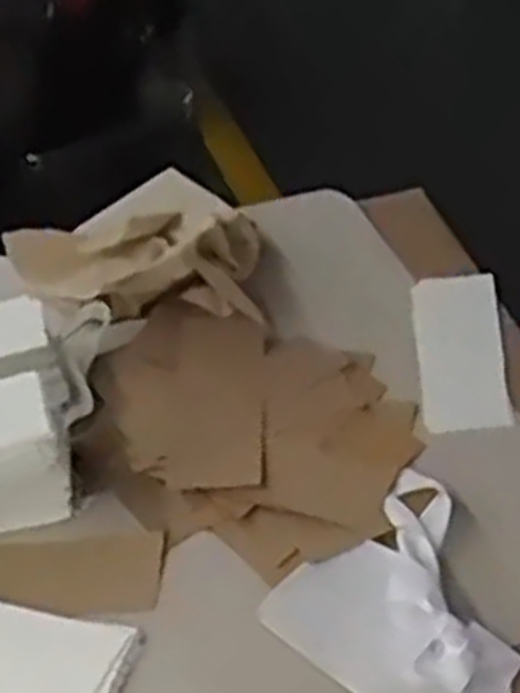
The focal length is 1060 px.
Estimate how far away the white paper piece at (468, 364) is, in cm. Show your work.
Edge pixels: (453, 276), (468, 431)
Physical size ≈ 10.4 cm
Size in pixels = √((468 - 453)² + (431 - 276)²) = 156 px
Depth = focal length × physical size / size in pixels = 1060 × 10.4 / 156 = 70.7 cm
